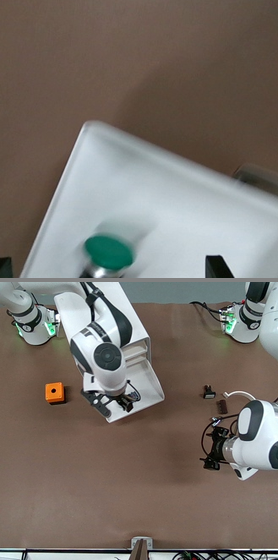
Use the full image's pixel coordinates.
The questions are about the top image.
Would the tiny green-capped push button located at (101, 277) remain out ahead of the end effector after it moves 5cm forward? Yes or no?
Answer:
Yes.
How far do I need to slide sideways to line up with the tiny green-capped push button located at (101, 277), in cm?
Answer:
1.4cm to the left.
